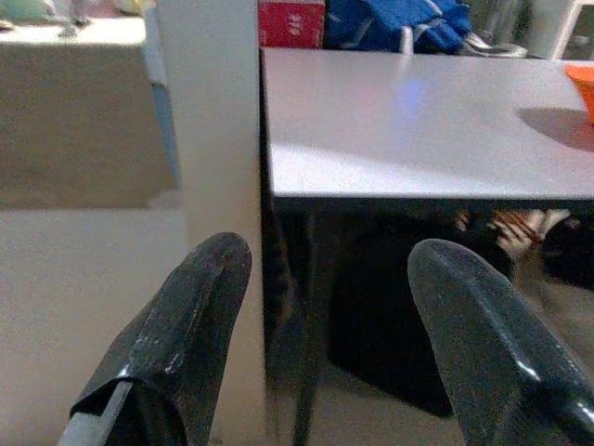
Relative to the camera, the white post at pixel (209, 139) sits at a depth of 396mm.
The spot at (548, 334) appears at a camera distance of 63mm.
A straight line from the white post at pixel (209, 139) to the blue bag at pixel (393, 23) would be 660mm long.
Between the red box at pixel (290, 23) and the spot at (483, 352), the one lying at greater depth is the red box at pixel (290, 23).
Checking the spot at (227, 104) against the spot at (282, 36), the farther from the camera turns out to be the spot at (282, 36).
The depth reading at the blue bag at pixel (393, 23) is 854mm.
